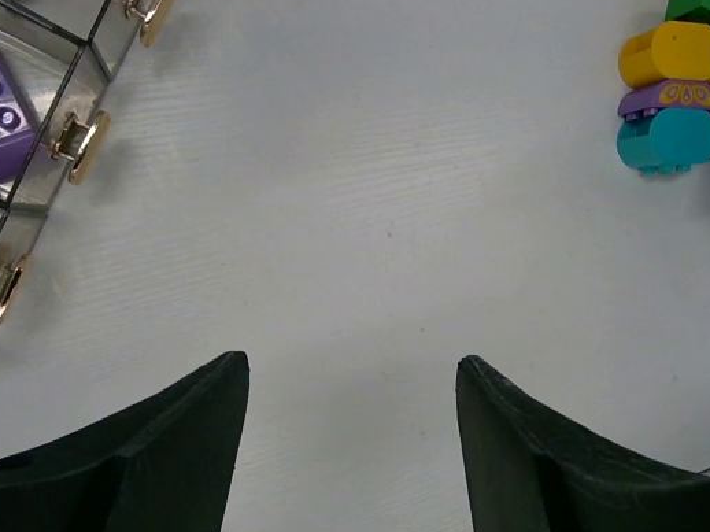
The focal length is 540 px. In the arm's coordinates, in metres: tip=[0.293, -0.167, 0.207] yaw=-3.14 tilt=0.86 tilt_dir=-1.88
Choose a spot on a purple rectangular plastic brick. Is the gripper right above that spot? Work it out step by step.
Purple rectangular plastic brick: pixel (692, 95)
Spot straight below the gripper: (255, 309)
Offset right in the image ≈ 0.294 m
Offset up in the image ≈ 0.147 m
Image right, in the arm's axes = (cos(yaw), sin(yaw)) = (cos(-3.14), sin(-3.14)) = (-1.000, -0.002)
Image up, in the arm's axes = (-sin(yaw), cos(yaw)) = (0.002, -1.000)
Move = offset right × image right + offset up × image up = 0.294 × (-1.000, -0.002) + 0.147 × (0.002, -1.000) = (-0.294, -0.148) m
Target = tip + move = (0.293, -0.167) + (-0.294, -0.148) = (-0.001, -0.315) m
Distance to move = √((-0.294)² + (-0.148)²) = 0.329 m
Lined up (within 0.02 m)? 0.329 ≥ 0.02, so no
